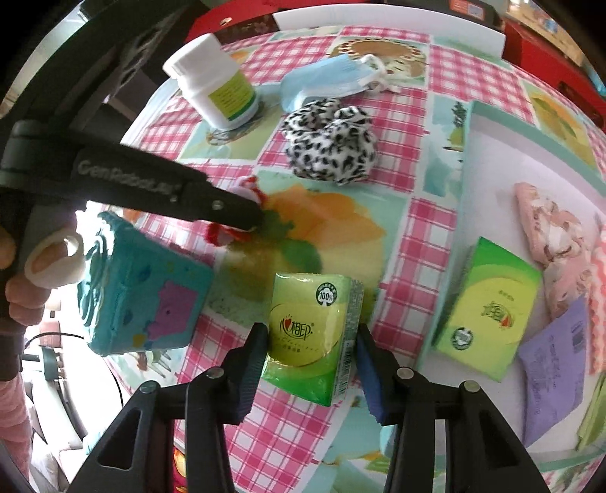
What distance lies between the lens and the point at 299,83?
5.20 inches

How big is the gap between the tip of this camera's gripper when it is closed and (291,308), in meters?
0.025

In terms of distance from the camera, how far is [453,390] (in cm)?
6.6

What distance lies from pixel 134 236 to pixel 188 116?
0.197 meters

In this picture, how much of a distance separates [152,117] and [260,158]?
0.244 m

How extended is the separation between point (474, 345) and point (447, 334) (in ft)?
0.053

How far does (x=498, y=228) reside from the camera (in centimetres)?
9.2

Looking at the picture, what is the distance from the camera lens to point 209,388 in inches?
2.63

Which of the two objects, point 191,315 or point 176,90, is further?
point 176,90

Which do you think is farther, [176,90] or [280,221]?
[176,90]

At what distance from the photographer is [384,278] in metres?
0.109

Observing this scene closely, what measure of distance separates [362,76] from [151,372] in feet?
0.911

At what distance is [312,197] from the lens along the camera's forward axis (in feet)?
0.420

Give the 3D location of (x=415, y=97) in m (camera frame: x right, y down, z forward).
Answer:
(0.079, -0.124, 0.123)

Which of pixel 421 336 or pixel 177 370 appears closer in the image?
pixel 421 336

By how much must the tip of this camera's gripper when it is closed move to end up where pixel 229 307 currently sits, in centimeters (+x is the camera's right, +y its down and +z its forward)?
(-4.7, -1.3, 0.3)

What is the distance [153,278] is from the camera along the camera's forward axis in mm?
99

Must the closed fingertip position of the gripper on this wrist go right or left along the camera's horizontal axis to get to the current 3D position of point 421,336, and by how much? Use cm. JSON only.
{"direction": "right", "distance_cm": 5.3}

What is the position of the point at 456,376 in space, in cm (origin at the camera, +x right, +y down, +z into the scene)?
(7.3, 5.3, 8.8)

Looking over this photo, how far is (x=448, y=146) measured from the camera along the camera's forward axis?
110 millimetres

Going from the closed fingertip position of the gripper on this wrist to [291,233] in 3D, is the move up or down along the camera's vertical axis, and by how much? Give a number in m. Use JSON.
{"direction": "up", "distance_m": 0.055}

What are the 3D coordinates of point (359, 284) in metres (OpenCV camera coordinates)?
(0.024, 0.008, 0.107)

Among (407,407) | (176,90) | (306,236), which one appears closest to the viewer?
(407,407)

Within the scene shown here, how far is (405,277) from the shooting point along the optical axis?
10.6cm

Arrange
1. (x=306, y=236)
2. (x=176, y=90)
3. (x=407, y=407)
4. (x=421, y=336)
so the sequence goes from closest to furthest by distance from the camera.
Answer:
1. (x=407, y=407)
2. (x=421, y=336)
3. (x=306, y=236)
4. (x=176, y=90)

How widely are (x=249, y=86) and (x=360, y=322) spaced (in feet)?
0.673

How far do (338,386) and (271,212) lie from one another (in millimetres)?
102
